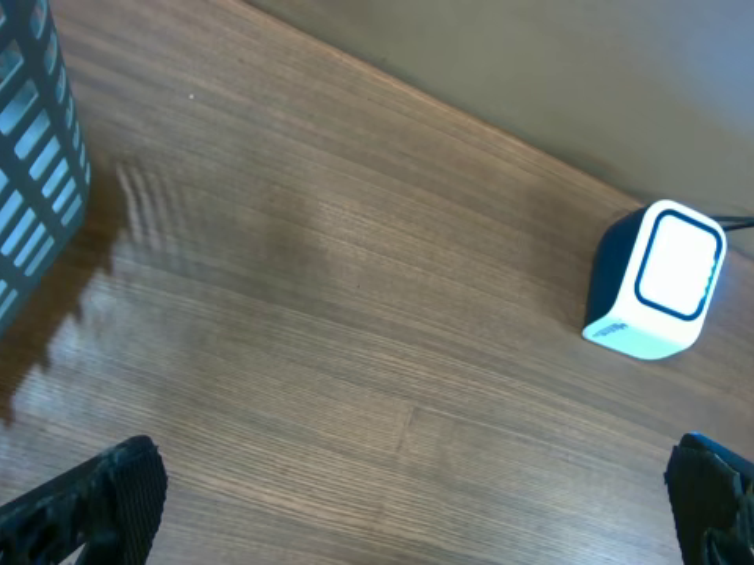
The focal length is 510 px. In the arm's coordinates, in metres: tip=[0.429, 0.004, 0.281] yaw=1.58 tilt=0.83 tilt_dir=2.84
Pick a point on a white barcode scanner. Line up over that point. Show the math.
White barcode scanner: pixel (660, 256)
Going straight down, the gripper lands at: (285, 453)
Offset right in the picture: about 0.283 m
Offset up in the picture: about 0.160 m
Picture right, in the arm's axes = (cos(yaw), sin(yaw)) = (cos(1.58), sin(1.58)) = (-0.009, 1.000)
Picture up, in the arm's axes = (-sin(yaw), cos(yaw)) = (-1.000, -0.009)
Move = offset right * picture right + offset up * picture up = 0.283 * (-0.009, 1.000) + 0.160 * (-1.000, -0.009) = (-0.163, 0.282) m
Target = tip + move = (0.429, 0.004) + (-0.163, 0.282) = (0.266, 0.286) m
Distance to move = sqrt((-0.163)^2 + 0.282^2) = 0.326 m
Lined up to begin with (within 0.02 m)? 0.326 >= 0.02, so no
